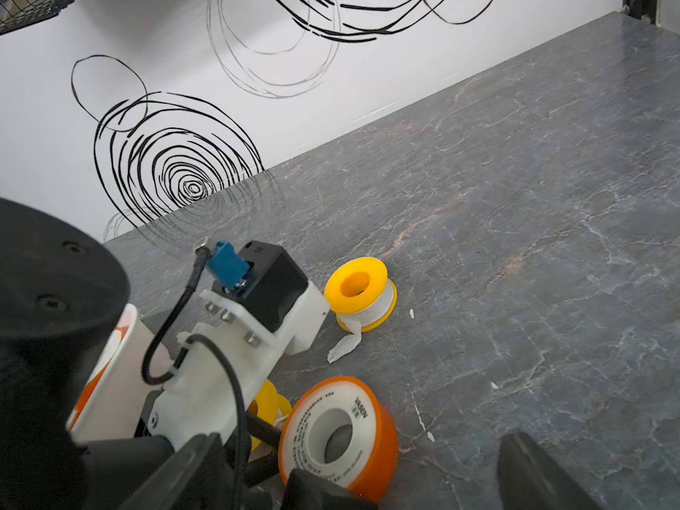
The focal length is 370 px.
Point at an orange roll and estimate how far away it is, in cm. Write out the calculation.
Location: (357, 402)
Edge pixels: (286, 421), (398, 448)
Apparent size = sqrt((398 - 286)**2 + (448 - 421)**2) = 115 px
Physical size ~ 7.4 cm
Depth = focal length * physical size / apparent size = 370 * 7.4 / 115 = 23.8 cm
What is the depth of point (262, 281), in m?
0.18
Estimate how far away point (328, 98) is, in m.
0.60
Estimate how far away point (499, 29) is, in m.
0.54
